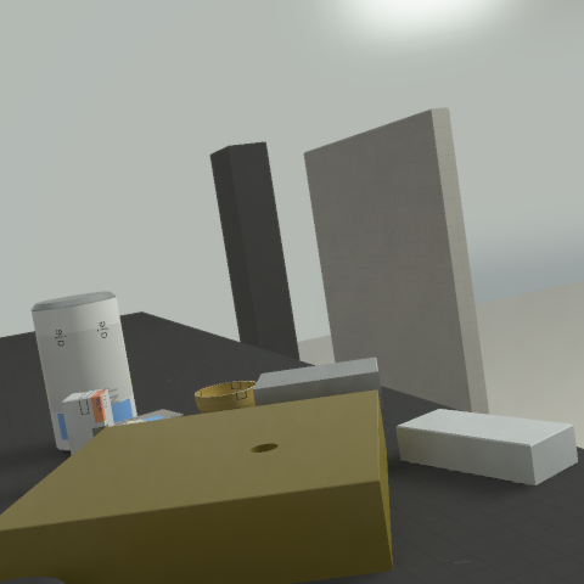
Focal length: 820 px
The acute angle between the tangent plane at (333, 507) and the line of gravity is 0°.
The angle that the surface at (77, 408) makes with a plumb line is 0°.
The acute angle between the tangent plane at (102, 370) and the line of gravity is 0°.
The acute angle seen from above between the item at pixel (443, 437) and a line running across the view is 52°.
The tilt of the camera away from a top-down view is 85°.
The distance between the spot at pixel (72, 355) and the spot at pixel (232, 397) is 132 mm.
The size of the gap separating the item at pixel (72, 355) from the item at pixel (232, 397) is 49 mm.
